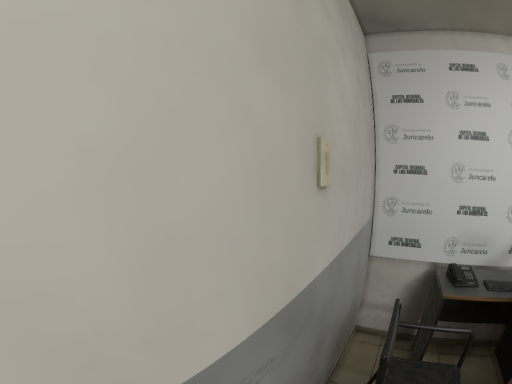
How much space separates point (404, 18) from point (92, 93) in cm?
205.3

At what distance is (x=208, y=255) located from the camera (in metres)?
0.273

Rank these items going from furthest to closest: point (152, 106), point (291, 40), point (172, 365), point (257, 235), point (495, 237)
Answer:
point (495, 237), point (291, 40), point (257, 235), point (172, 365), point (152, 106)

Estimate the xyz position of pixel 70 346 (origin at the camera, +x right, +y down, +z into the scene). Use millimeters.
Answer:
(-164, 137, 127)

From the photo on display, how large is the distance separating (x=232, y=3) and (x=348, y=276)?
3.734 ft

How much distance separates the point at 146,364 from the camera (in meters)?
0.191

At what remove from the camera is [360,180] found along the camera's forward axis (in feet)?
3.552

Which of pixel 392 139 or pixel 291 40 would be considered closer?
pixel 291 40

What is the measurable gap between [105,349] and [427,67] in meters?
2.121

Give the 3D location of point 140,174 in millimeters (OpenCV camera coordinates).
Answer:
(-106, -16, 196)

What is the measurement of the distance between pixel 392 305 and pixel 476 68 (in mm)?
2009

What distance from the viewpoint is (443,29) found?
1.115 m

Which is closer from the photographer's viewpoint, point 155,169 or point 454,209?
point 155,169

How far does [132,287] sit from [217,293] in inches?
5.00

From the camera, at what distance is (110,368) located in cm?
15.5

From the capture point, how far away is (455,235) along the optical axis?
1.225 metres

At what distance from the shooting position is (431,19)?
106.3cm

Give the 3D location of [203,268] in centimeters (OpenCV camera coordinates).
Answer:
(-6.3, 9.2, 26.6)

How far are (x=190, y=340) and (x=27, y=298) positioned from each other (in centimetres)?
20.1

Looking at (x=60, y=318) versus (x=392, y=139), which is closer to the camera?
(x=60, y=318)

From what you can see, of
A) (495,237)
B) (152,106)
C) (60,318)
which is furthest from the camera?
(495,237)

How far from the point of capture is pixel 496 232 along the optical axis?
101.6 centimetres

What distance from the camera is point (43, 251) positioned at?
0.398 ft
